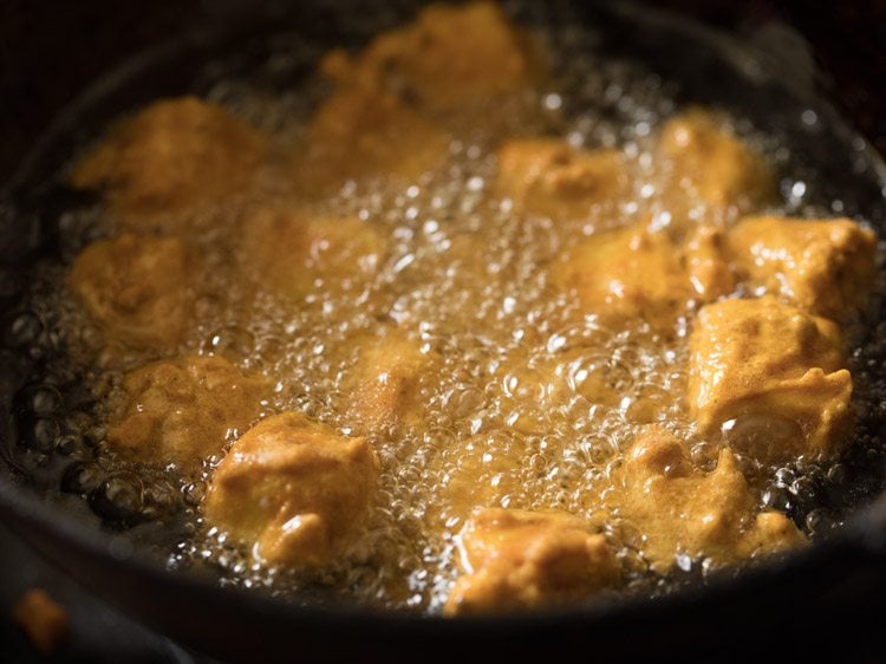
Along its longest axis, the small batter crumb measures 0.6 inches.
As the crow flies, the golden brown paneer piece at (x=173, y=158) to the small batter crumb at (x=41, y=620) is 4.4 inches.
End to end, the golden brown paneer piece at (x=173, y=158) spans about 1.9 inches.
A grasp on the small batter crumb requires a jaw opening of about 0.4 inches.
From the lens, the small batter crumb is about 14.1 inches away.
